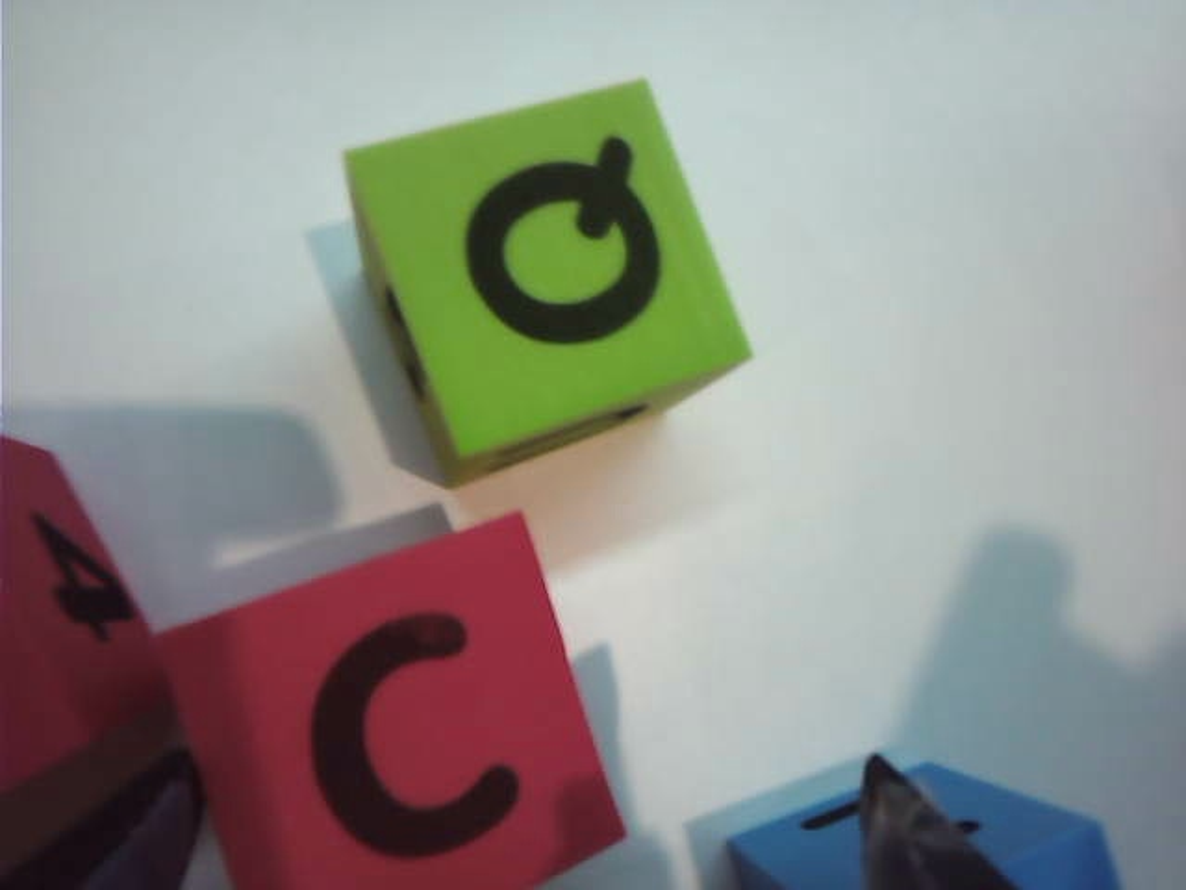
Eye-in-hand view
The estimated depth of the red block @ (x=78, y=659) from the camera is 12 cm.
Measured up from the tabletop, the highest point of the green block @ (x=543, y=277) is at 5 cm.
